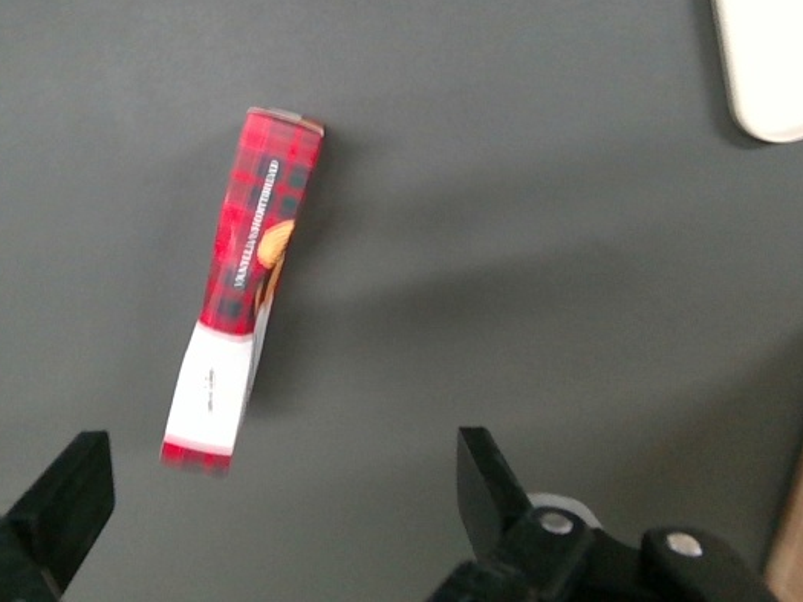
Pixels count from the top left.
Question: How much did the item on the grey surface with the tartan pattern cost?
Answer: Can't tell from the photo.

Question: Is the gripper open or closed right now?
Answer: It's open.

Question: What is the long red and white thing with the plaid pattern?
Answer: It's a package of shortbread.

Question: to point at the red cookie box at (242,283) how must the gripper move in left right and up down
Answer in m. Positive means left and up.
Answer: (0.030, 0.005)

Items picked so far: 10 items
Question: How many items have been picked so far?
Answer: 10 items

